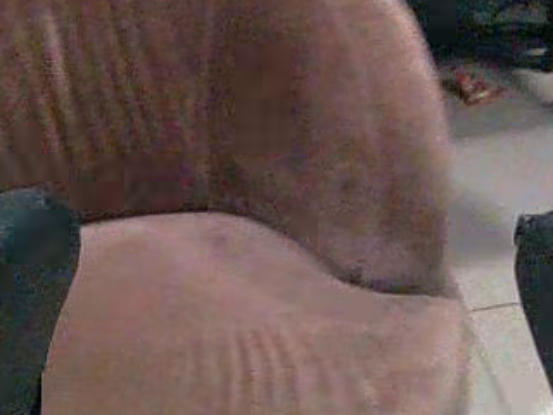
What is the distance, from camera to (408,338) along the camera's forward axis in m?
0.667

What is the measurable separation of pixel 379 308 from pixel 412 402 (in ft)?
0.358

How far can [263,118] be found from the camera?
2.480ft

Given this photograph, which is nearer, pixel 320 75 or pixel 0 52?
pixel 320 75

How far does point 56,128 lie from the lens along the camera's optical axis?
2.779ft

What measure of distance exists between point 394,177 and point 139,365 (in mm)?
293

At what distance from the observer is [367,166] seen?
657mm

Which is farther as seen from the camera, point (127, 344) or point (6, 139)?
point (6, 139)

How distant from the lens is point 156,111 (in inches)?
32.92

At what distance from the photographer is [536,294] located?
0.331 ft

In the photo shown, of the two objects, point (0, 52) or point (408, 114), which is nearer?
point (408, 114)

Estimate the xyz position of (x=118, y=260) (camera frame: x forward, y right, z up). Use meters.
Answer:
(0.818, -0.187, -0.062)

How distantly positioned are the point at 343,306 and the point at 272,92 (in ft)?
0.758

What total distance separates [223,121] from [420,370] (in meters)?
0.354

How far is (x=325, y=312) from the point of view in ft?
2.292

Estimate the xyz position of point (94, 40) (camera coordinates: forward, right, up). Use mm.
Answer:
(825, -219, 199)

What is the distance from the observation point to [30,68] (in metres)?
0.831

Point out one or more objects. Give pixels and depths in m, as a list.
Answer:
- sofa seat (201, 339): 0.673 m
